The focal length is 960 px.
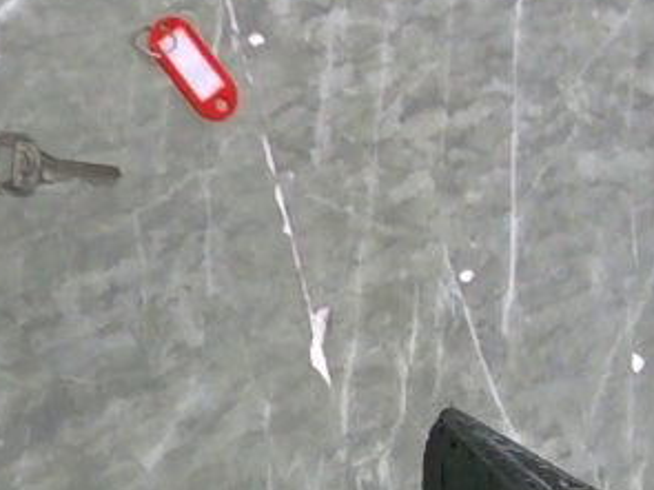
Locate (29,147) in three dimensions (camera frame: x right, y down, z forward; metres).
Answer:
(-0.115, -0.038, 0.362)

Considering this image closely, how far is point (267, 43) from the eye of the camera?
1.401 feet

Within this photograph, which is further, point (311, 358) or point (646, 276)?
point (646, 276)

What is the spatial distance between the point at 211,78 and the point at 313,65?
53mm

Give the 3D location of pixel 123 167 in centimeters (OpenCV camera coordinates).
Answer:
(-8.2, -3.1, 37.9)

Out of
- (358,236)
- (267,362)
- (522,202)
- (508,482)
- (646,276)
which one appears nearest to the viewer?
(508,482)

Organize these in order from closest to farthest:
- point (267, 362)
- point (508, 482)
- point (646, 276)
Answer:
point (508, 482)
point (267, 362)
point (646, 276)

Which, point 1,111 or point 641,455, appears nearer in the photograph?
point 1,111

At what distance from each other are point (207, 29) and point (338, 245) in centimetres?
10.8

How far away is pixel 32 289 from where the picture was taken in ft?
1.149

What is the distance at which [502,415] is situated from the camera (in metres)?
0.447

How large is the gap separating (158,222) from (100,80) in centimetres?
6.2

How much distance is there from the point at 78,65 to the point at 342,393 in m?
0.174

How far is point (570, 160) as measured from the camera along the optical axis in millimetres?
501

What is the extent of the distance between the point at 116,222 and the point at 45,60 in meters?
0.070

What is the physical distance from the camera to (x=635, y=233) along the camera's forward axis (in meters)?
0.514

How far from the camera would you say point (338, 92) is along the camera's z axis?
0.440m

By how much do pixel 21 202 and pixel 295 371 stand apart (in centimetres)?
13.2

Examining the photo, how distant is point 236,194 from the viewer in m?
0.403

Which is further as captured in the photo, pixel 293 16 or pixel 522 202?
pixel 522 202

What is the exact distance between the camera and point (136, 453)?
0.357 meters

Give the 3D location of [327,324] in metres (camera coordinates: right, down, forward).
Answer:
(-0.001, 0.034, 0.411)

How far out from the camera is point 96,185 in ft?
1.222
